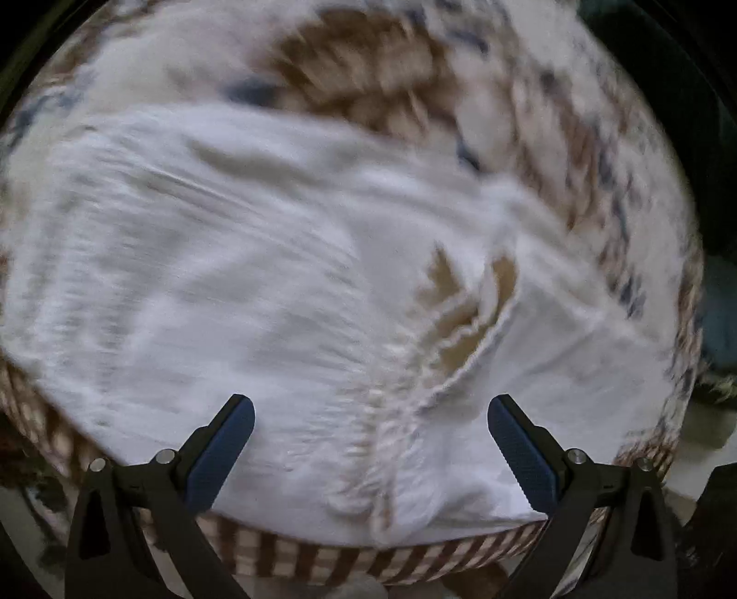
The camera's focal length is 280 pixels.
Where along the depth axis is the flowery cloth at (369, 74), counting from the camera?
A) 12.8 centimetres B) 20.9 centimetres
A

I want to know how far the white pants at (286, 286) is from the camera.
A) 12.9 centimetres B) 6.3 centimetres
A

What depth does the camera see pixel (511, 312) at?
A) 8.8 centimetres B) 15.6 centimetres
B

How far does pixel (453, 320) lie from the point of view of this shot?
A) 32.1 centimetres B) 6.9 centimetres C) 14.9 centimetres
C

